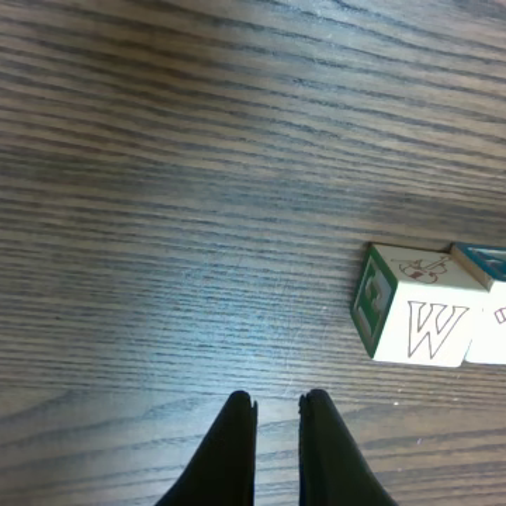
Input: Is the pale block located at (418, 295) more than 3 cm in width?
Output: yes
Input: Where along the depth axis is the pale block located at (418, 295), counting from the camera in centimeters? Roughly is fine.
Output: 14
